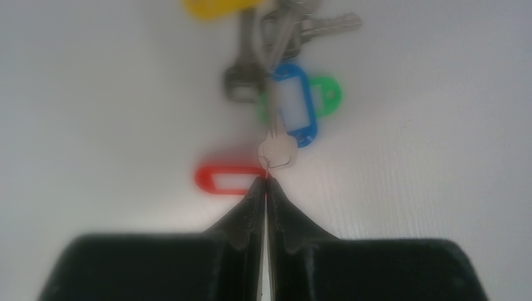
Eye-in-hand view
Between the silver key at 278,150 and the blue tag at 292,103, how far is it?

roughly 0.028 m

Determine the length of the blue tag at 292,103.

roughly 0.048 m

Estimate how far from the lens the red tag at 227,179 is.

roughly 0.167 m

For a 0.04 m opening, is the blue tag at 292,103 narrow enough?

yep

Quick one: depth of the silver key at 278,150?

roughly 0.158 m

